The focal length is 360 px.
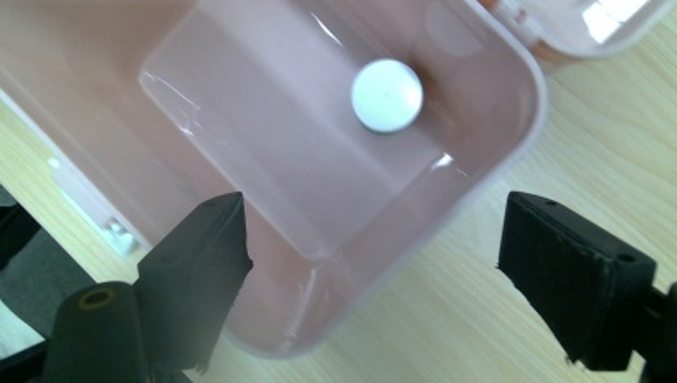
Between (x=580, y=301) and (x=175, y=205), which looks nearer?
(x=580, y=301)

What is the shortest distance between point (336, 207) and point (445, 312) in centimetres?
11.2

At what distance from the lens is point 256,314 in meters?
0.170

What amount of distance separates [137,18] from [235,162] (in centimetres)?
11.3

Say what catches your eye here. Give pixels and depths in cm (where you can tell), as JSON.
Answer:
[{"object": "pink box", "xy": [494, 151]}, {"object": "upright white bottle", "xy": [385, 93], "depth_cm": 20.2}]

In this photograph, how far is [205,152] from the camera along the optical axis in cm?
26.9

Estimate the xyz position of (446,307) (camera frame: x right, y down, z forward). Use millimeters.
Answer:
(80, 86, 264)

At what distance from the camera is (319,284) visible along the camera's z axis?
259 millimetres

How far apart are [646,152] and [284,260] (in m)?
0.264

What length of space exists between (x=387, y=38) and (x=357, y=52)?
0.074 feet

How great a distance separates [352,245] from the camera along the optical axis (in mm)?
264

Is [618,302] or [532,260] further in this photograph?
[532,260]

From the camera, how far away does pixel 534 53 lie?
13.8 centimetres

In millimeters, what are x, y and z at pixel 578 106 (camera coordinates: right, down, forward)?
(167, -59, 246)

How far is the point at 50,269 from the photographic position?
1.179ft

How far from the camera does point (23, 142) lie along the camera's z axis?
0.929ft

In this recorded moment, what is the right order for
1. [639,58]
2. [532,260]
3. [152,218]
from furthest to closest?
1. [639,58]
2. [152,218]
3. [532,260]

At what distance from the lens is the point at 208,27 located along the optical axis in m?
0.262
